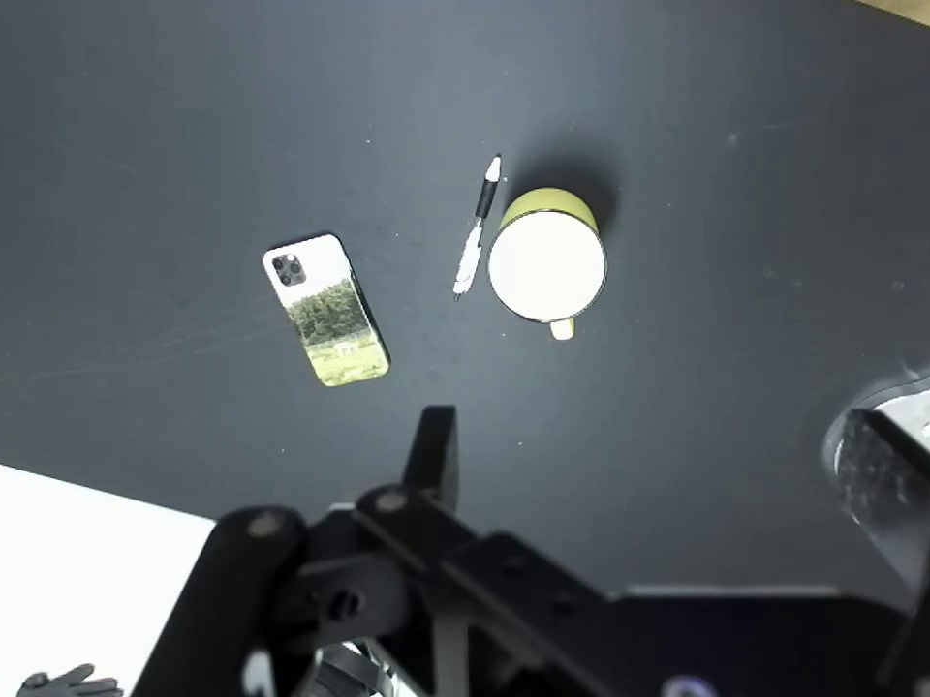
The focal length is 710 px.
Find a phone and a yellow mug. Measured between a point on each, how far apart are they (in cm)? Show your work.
Phone: pixel (327, 311), depth ≈ 68.3 cm
Yellow mug: pixel (547, 266), depth ≈ 55.7 cm
Difference in the image plane ≈ 20.8 cm
Depth difference = 68.3 − 55.7 = 12.6 cm
Total distance = √(difference in the image plane² + depth difference²) = √(20.8² + 12.6²) = 24.3 cm
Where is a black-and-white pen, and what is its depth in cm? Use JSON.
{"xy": [468, 253], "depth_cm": 65.0}
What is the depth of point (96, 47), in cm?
58.1
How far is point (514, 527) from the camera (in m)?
0.811
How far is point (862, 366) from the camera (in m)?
0.690
